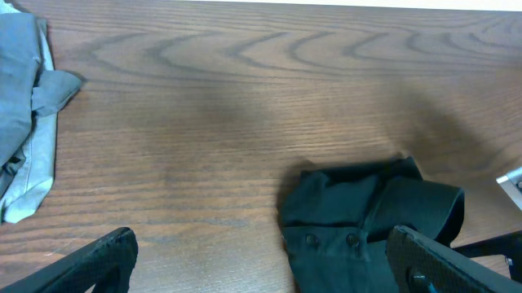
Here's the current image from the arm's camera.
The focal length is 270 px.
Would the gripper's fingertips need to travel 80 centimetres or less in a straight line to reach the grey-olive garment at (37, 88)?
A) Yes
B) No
A
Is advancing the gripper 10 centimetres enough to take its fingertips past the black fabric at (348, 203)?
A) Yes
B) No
B
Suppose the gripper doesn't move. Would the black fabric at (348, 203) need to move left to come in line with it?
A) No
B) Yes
B
